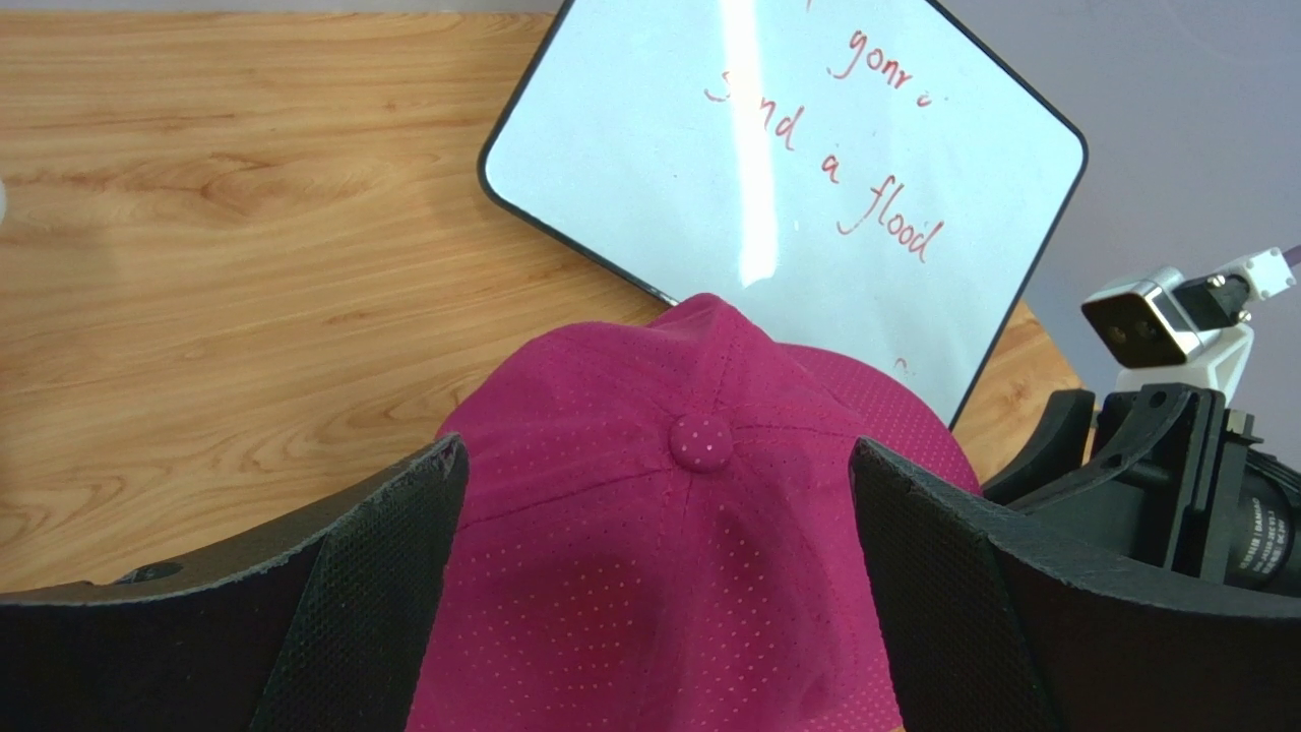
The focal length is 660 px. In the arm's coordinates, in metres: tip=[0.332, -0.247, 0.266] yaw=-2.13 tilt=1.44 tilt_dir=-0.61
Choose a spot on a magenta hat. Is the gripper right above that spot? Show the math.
Magenta hat: pixel (657, 606)
Spot straight below the gripper: (627, 486)
Error right in the picture ≈ 0.012 m
Error up in the picture ≈ -0.027 m
Picture right, in the arm's axes = (cos(yaw), sin(yaw)) = (cos(-2.13), sin(-2.13)) = (-0.531, -0.848)
Picture up, in the arm's axes = (-sin(yaw), cos(yaw)) = (0.848, -0.531)
Move = error right × picture right + error up × picture up = 0.012 × (-0.531, -0.848) + (-0.027) × (0.848, -0.531) = (-0.029, 0.004) m
Target = tip + move = (0.332, -0.247) + (-0.029, 0.004) = (0.303, -0.243) m
Length of the move = √((-0.029)² + 0.004²) = 0.029 m
Lined up (within 0.02 m)? 0.029 ≥ 0.02, so no
